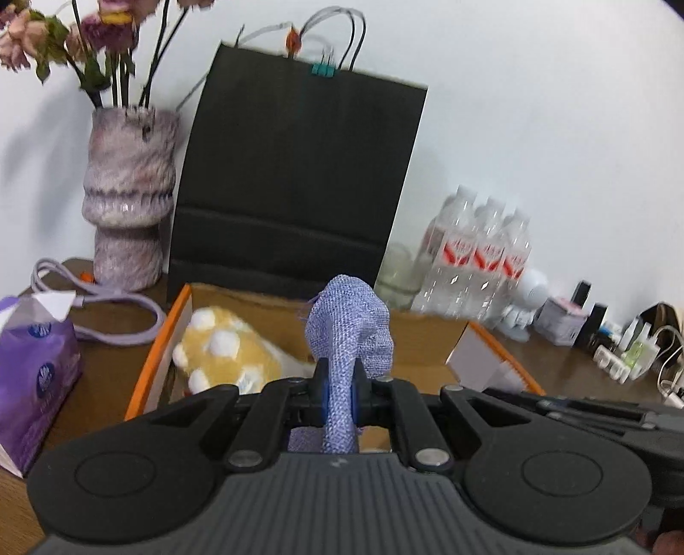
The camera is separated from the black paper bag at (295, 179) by 0.34 m.
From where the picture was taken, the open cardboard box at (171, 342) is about 0.22 m away.
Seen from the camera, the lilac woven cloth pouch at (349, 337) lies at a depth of 0.13 m.
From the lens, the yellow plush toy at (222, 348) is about 0.17 m away.
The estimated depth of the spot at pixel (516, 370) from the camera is 0.29 m.
